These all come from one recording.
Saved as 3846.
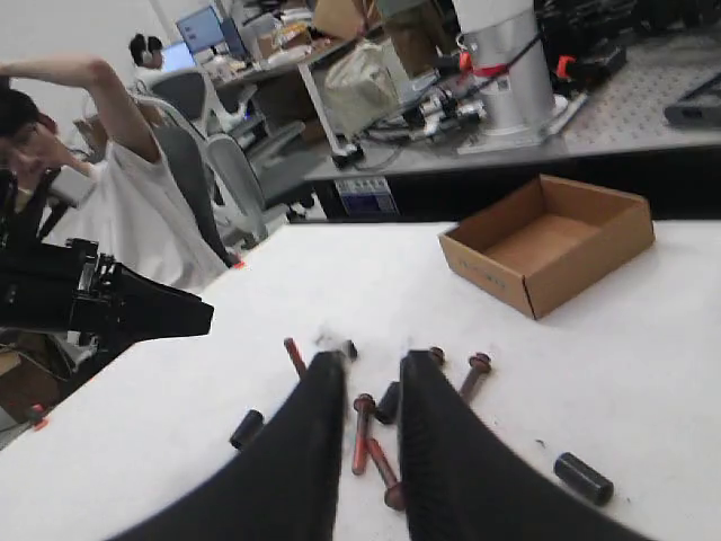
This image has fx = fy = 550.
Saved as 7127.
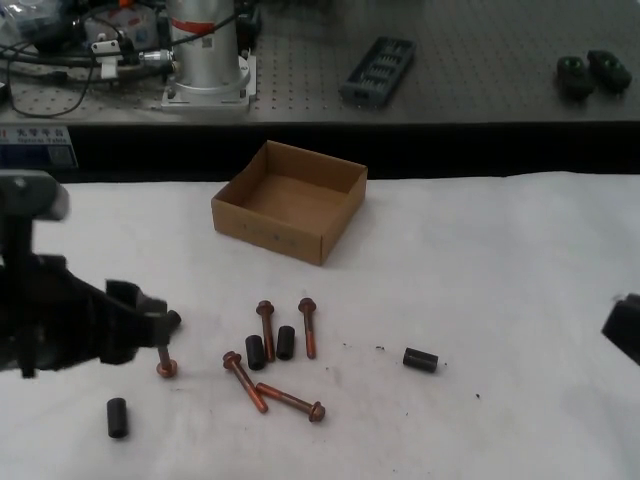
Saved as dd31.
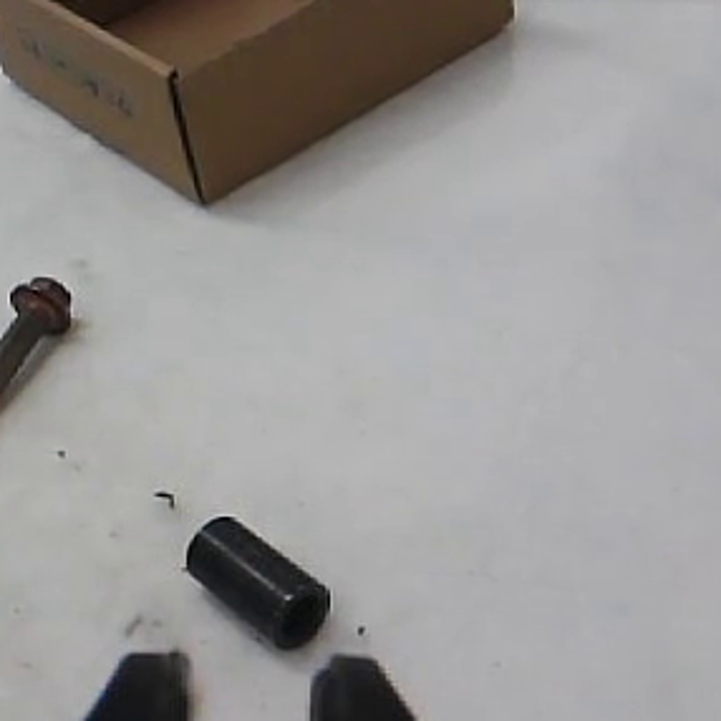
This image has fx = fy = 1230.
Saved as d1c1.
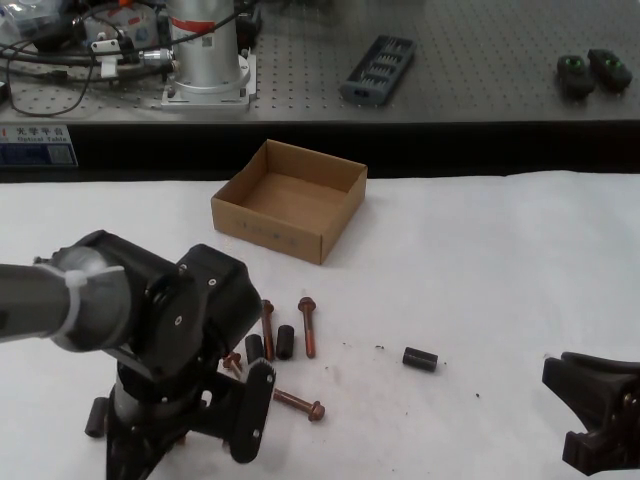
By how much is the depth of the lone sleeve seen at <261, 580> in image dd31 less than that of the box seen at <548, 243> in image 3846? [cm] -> 32.9 centimetres
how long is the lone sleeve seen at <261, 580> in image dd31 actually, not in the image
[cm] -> 3.8 centimetres
